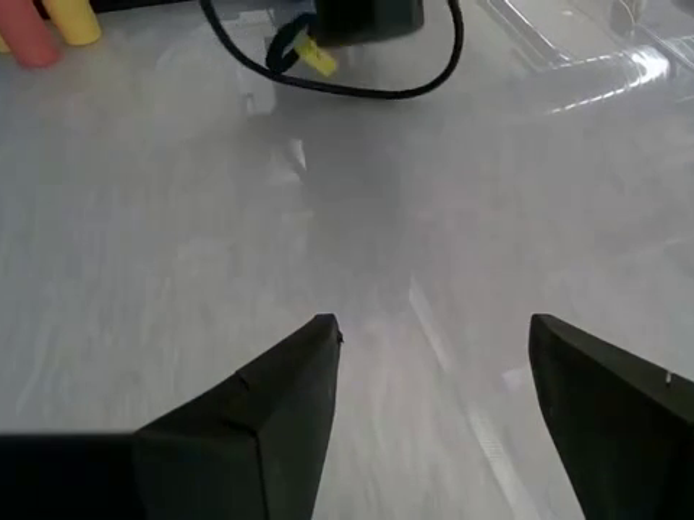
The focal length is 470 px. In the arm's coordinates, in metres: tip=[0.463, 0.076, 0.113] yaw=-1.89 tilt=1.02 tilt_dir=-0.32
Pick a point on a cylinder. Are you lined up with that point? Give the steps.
Cylinder: pixel (44, 55)
Where the gripper would land if lowered straight down: (409, 464)
Offset right in the picture ≈ -0.263 m
Offset up in the picture ≈ 0.276 m
Picture right, in the arm's axes = (cos(yaw), sin(yaw)) = (cos(-1.89), sin(-1.89)) = (-0.314, -0.949)
Picture up, in the arm's axes = (-sin(yaw), cos(yaw)) = (0.949, -0.314)
Move = offset right × picture right + offset up × picture up = -0.263 × (-0.314, -0.949) + 0.276 × (0.949, -0.314) = (0.345, 0.163) m
New position = tip + move = (0.463, 0.076) + (0.345, 0.163) = (0.808, 0.239) m
Distance to move = √(0.345² + 0.163²) = 0.382 m
Lined up (within 0.02 m)? 0.382 ≥ 0.02, so no
